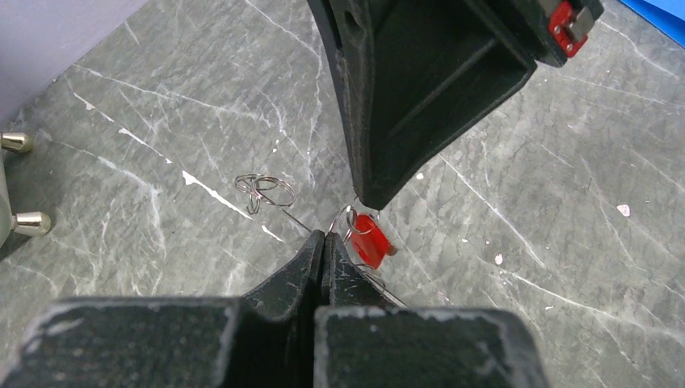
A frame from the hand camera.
Q: distance from point (x=600, y=271) to point (x=129, y=171) (centimetres)? Leave out the unit.
A: 44
Q: distance from point (x=591, y=97) to point (x=459, y=176) (centimetres)? Leave out the unit.
A: 15
Q: distance from point (x=182, y=272) to point (x=116, y=356) (centimetres)? Leave out the unit.
A: 31
